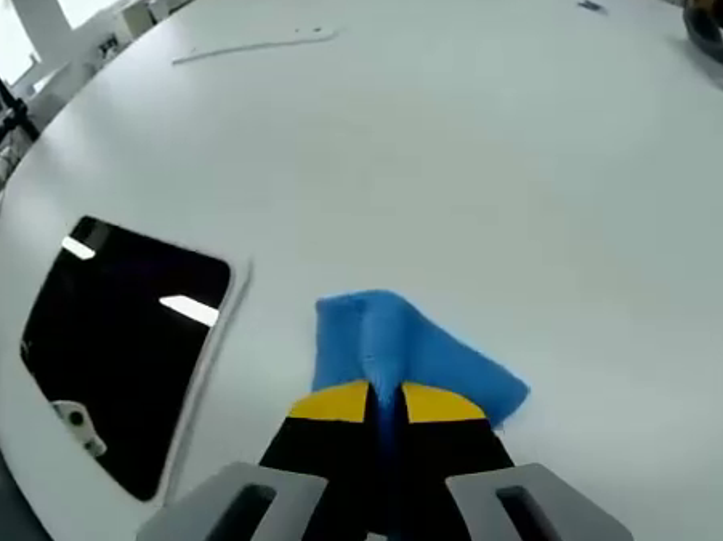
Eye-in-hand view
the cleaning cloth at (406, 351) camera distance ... 121 millimeters
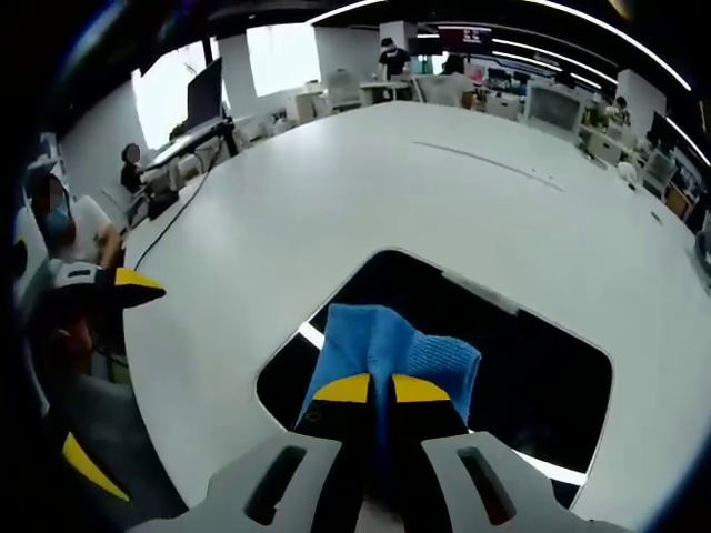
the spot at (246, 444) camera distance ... 102 millimeters
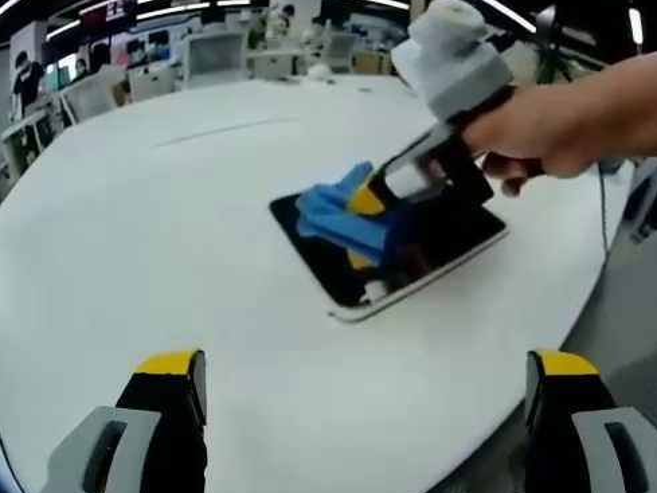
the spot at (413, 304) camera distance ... 212 millimeters
